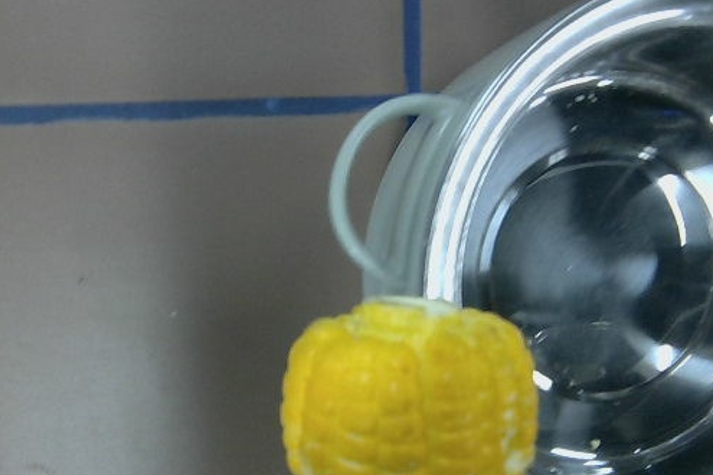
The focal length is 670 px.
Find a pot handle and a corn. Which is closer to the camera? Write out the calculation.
Pot handle: at (435, 105), depth: about 28.5 cm
Corn: at (409, 406), depth: about 11.6 cm
Compare the depths: 11.6 < 28.5
Closer to the camera: corn
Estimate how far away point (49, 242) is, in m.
0.348
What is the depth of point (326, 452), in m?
0.119
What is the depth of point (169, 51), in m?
0.347
